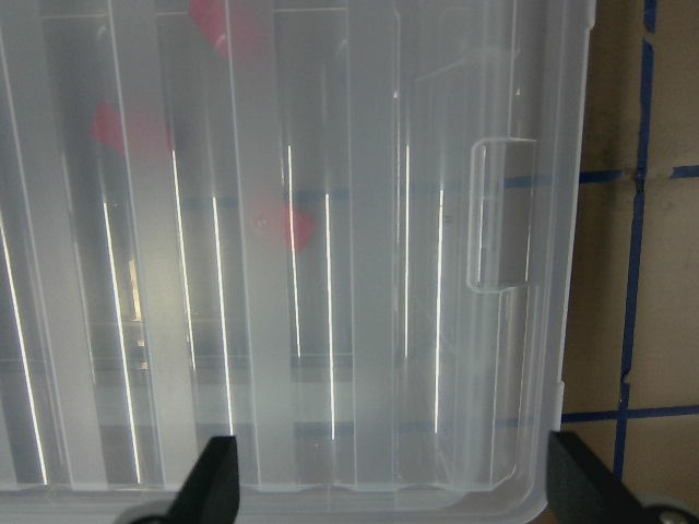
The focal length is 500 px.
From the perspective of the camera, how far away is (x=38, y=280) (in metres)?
0.32

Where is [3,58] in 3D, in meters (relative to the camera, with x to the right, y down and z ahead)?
(-0.200, -0.114, 0.284)

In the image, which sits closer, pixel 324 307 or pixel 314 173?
pixel 314 173

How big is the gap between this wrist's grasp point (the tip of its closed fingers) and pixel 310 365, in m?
0.18

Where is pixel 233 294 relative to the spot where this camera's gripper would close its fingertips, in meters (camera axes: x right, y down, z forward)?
(-0.089, -0.037, 0.163)

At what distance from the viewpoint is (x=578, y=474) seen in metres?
0.12

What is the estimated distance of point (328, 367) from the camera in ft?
1.11

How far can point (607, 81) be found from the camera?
43.4 cm

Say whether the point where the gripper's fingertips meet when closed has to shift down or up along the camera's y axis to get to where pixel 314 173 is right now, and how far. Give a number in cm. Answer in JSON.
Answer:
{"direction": "up", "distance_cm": 11.2}

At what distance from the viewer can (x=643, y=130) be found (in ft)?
1.46

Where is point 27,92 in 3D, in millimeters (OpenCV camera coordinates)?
(-189, -96, 289)

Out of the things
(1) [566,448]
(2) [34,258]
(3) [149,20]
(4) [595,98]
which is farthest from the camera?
(4) [595,98]

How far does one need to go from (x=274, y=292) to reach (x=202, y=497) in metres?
0.21

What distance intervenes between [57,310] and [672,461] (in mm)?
581

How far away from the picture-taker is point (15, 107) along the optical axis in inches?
11.42

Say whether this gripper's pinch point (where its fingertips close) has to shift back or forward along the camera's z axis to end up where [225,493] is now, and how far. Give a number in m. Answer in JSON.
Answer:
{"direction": "back", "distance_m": 0.028}

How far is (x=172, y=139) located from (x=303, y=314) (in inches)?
5.28

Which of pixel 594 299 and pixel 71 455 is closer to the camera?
pixel 71 455

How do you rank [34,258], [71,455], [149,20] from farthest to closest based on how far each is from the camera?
[71,455] → [34,258] → [149,20]

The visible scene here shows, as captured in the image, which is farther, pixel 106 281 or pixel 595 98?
pixel 595 98

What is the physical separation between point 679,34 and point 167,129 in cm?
42.3

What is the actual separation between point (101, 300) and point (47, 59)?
145mm

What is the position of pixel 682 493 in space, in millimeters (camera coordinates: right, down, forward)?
(344, 249, 528)

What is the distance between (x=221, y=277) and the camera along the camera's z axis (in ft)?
1.05

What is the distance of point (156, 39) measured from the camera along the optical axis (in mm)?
285

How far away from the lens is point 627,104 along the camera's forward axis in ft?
1.44

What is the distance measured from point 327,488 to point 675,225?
38.4 cm
